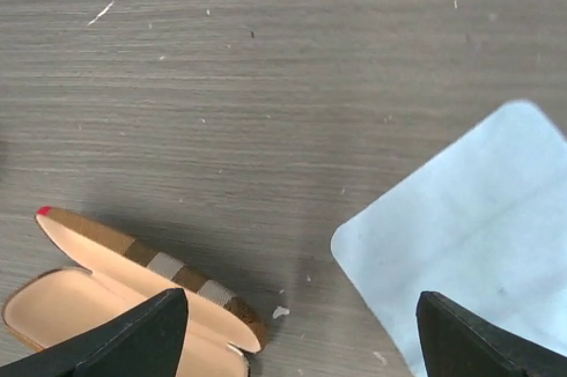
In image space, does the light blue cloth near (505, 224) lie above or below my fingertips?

above

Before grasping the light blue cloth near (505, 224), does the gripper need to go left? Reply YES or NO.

NO

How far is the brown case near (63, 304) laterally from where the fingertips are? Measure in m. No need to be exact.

0.15 meters left

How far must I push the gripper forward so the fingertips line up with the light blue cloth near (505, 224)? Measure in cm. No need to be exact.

8 centimeters

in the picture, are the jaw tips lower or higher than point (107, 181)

lower

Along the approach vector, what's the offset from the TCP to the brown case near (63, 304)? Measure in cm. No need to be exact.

7 centimeters

